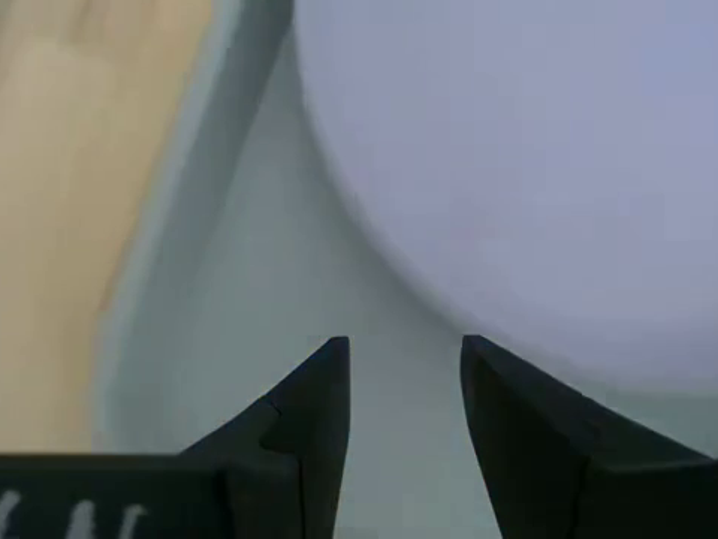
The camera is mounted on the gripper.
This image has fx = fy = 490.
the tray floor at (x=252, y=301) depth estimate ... 19.5 cm.
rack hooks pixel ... Rack hooks not visible.
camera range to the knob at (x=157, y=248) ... Not in view.
